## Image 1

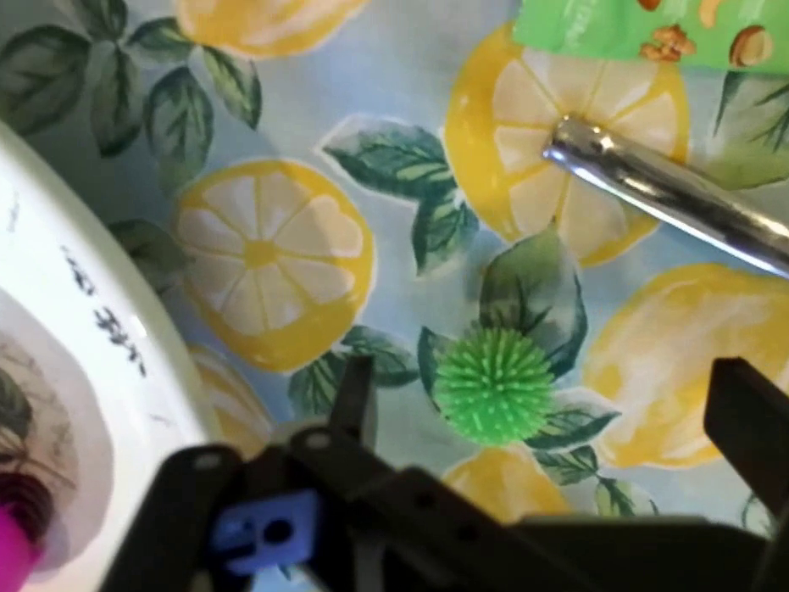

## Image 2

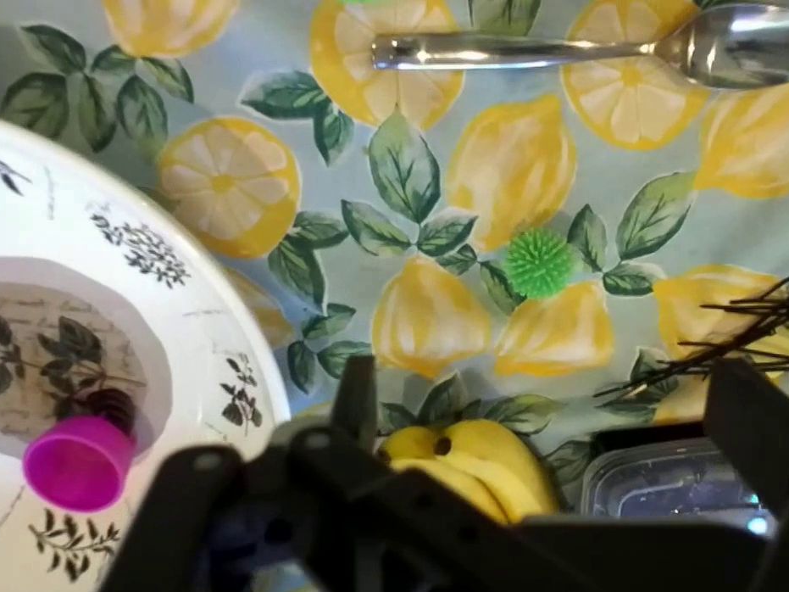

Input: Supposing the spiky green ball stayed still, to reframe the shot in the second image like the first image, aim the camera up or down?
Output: up
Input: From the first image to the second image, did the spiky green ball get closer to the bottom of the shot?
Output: no
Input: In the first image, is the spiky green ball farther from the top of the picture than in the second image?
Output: yes
